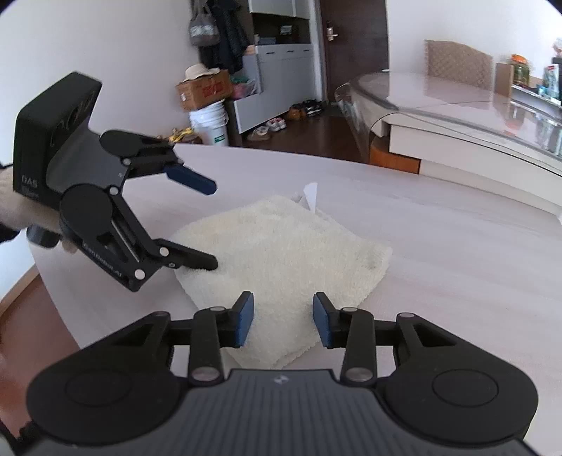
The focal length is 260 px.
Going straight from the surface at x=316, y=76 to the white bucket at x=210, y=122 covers 1.9 m.
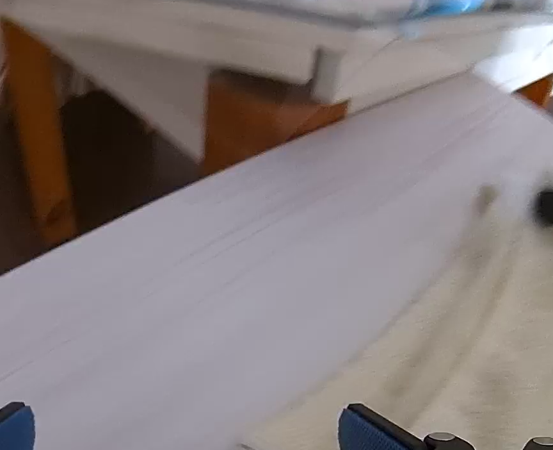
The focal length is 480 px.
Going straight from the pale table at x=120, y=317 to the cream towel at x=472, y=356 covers 0.2 m.
